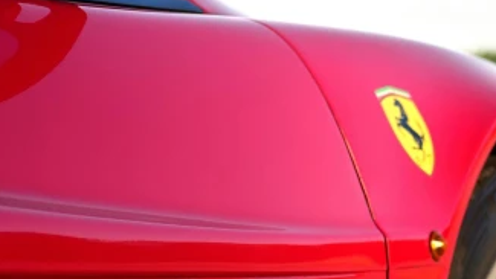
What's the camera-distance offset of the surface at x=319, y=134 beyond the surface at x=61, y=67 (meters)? 0.27 m more distance.
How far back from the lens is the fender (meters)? I'd say 2.04 m.
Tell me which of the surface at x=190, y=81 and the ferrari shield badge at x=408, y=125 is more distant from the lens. The ferrari shield badge at x=408, y=125 sits farther back.
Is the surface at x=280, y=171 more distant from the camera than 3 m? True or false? false
